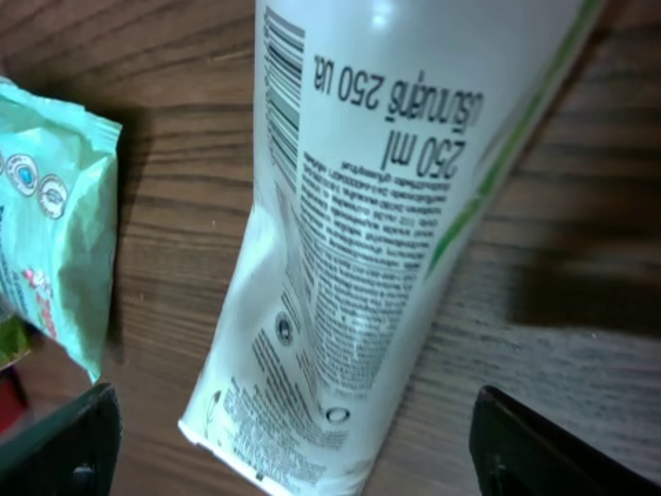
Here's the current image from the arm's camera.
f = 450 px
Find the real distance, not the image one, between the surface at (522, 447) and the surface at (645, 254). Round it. 5 centimetres
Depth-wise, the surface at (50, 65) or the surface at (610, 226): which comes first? the surface at (610, 226)
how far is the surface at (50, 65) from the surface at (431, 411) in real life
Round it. 17 centimetres
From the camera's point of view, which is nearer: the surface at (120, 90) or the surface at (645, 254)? the surface at (645, 254)
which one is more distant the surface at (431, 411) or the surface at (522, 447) the surface at (431, 411)
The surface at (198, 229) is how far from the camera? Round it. 15 centimetres
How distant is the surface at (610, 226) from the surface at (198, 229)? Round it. 11 centimetres
